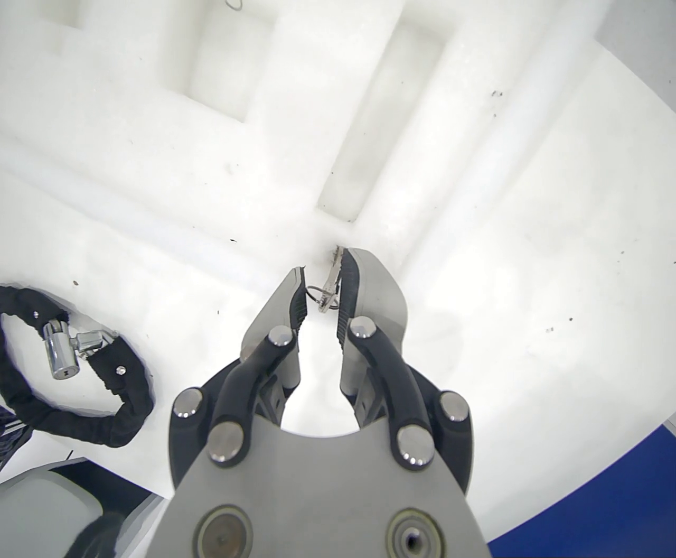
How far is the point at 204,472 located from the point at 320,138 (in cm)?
15.5

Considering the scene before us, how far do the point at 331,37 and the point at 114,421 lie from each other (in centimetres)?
36.9

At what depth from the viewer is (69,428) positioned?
0.25 m

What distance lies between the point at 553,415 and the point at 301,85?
0.33 metres

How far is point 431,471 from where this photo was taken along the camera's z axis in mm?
54

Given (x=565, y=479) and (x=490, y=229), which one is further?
(x=565, y=479)

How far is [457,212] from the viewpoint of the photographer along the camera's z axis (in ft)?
0.50

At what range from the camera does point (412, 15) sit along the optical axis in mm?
121

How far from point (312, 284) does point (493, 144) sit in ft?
0.47

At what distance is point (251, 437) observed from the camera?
0.198 ft

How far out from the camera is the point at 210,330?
208 mm

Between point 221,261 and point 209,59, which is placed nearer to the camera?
point 209,59

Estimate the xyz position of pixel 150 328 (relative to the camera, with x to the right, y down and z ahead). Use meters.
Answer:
(-0.154, 0.053, 0.214)

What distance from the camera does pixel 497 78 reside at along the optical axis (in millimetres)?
126

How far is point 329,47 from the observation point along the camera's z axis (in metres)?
0.13

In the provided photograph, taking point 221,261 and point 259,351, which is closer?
point 259,351

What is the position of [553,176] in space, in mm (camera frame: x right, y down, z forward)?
(136, -54, 141)
